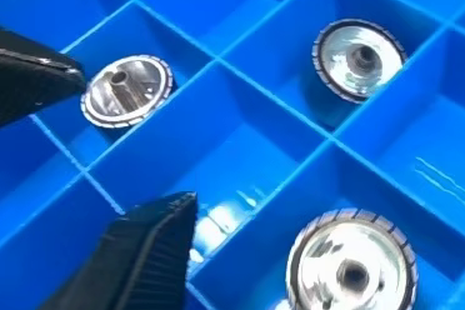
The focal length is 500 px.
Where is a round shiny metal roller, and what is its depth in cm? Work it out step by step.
Pixel: (351, 269)
Opposite edges: (286, 279), (416, 279)
Size in the image = 416 - 286 = 130 px
Real size ≈ 3.8 cm
Distance = focal length * real size / size in the image = 500 * 3.8 / 130 = 14.6 cm
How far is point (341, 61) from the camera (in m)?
0.18
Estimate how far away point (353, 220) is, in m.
0.15
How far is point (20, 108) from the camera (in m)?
0.10
